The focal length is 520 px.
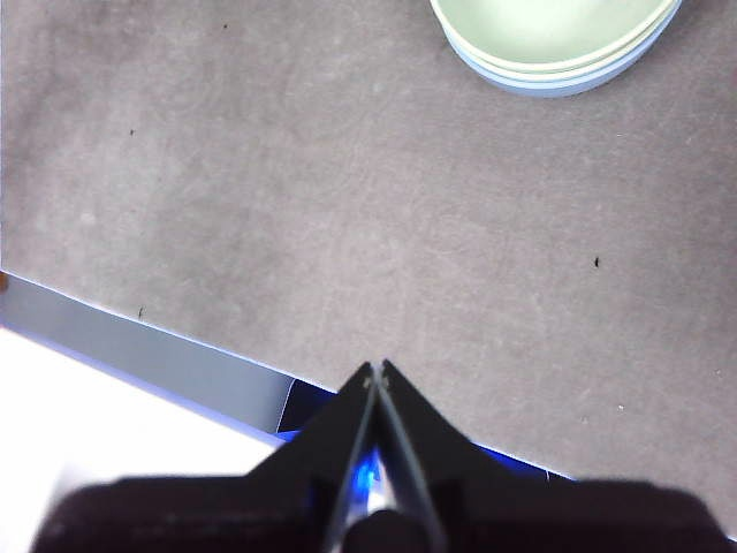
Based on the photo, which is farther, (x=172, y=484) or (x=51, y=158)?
(x=51, y=158)

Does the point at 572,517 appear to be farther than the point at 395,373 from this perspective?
No

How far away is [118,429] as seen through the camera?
428 millimetres

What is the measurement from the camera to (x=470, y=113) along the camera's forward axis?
35.8 cm

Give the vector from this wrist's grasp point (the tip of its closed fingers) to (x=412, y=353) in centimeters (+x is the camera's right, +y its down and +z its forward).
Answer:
(2.4, 2.7, 21.9)

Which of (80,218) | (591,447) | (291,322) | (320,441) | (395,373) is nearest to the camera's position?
(320,441)

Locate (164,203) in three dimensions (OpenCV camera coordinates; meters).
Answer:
(-0.179, -0.060, 0.438)

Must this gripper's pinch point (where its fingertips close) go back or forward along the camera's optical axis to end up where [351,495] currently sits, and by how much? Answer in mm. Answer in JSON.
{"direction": "back", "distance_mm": 44}

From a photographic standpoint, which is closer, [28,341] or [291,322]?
[291,322]

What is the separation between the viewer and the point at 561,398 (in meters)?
0.318

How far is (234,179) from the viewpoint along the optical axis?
41.7 centimetres

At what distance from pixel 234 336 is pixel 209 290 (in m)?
0.044

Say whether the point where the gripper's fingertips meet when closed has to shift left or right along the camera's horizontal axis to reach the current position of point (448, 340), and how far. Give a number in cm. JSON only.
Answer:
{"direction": "right", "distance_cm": 4.7}

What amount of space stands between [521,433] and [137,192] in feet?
1.189

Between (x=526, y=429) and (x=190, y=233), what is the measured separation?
295 mm

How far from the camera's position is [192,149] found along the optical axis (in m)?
0.434

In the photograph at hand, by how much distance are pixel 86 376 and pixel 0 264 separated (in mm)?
154

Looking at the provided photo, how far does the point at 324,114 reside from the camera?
0.396 m

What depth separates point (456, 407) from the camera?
13.34 inches

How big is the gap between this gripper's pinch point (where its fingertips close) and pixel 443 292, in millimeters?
222

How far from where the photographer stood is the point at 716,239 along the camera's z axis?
300 mm

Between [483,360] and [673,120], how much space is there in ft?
0.610

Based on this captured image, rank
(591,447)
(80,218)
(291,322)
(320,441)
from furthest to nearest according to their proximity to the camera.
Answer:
(80,218), (291,322), (591,447), (320,441)

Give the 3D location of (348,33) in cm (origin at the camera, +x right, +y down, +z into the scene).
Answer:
(-2.2, -18.3, 39.7)

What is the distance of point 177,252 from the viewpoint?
0.427m

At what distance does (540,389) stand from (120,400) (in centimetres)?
33.3

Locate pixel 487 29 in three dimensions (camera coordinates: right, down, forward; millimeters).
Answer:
(67, -149, 316)
